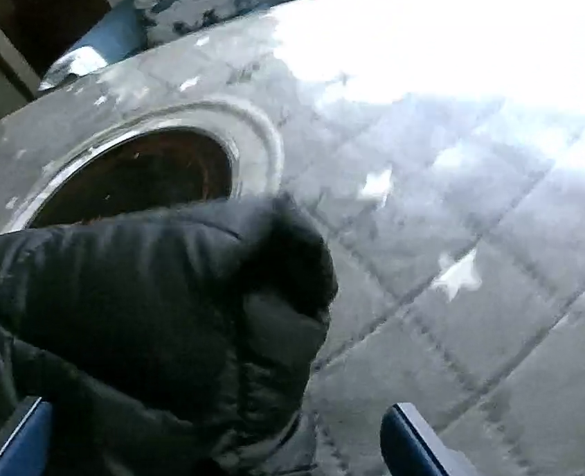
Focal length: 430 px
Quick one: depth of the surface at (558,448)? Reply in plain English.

10.6cm.

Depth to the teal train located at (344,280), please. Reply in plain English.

No teal train in view, so I can't say.

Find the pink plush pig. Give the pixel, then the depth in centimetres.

I don't see the pink plush pig anywhere in the frame.

